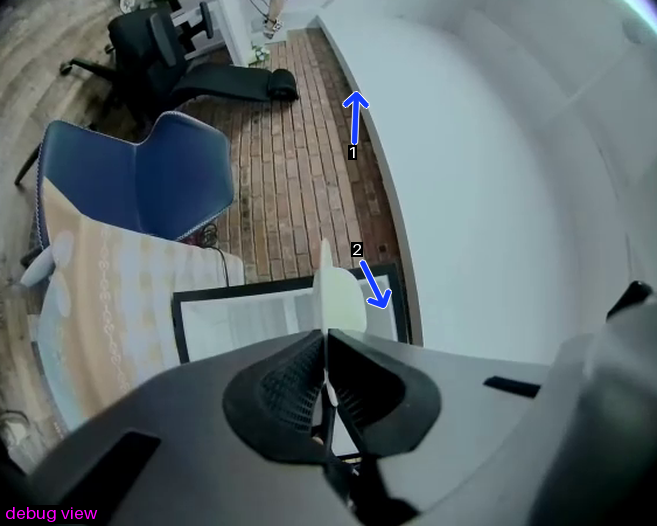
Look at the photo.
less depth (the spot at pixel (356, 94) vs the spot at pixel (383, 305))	The spot at pixel (383, 305).
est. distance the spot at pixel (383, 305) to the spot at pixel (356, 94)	101.8 centimetres.
